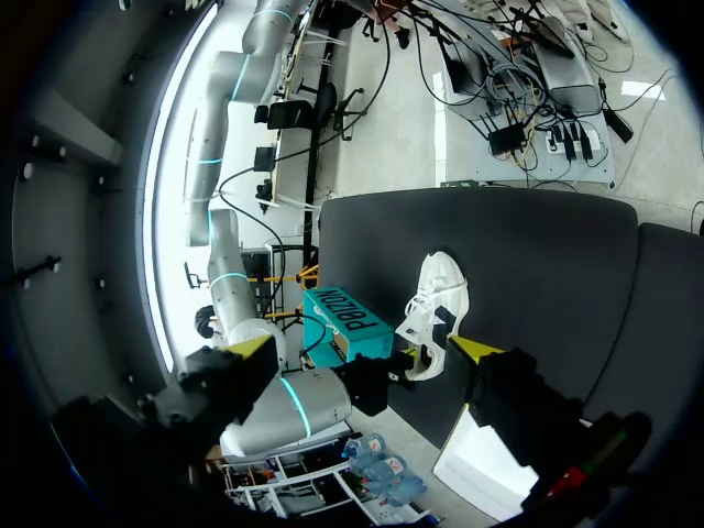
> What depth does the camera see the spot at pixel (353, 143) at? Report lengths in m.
2.4 meters
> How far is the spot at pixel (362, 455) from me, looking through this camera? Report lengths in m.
1.8 meters
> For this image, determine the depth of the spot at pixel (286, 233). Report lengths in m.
3.3 meters
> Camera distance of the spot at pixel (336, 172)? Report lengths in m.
2.8 meters
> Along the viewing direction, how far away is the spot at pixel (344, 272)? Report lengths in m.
0.9 meters
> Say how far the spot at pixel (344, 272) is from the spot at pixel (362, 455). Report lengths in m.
2.3 meters
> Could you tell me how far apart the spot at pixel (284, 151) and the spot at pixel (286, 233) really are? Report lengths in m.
1.2 meters
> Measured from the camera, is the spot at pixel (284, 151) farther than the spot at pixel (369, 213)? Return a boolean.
true
